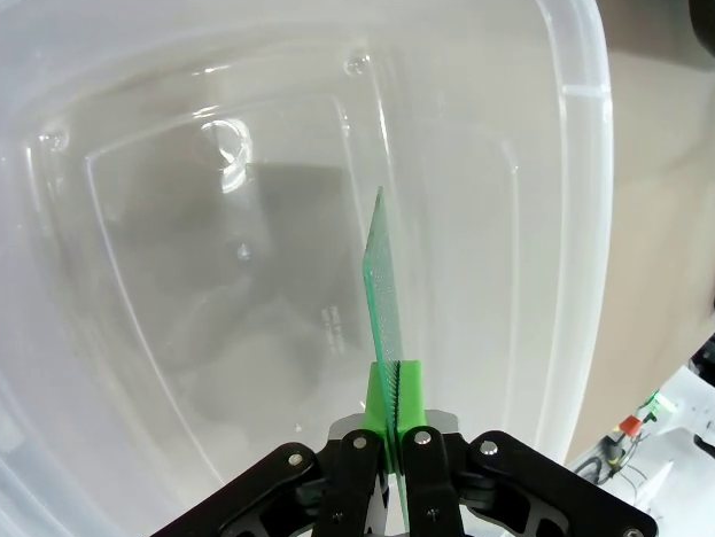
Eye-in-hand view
### At what distance from the camera does point column 522, row 387 appear? No need to be exact. Spell it out.
eighteen centimetres

### how far away is point column 284, row 290 from the camera in this shot
No need to be exact. Spell it out.
twenty centimetres

### Which is the closer of the two, point column 619, row 347 or point column 582, row 508?
point column 582, row 508

### How far back from the lens is point column 107, row 321? No need to be exact. Spell it out.
sixteen centimetres

### Work out how far point column 522, row 387 is from point column 619, row 347. No need to be exact. Spell it out.
twenty-seven centimetres

### Looking at this photo, what's the depth of point column 233, row 33? No need to be exact. Spell it out.
fourteen centimetres

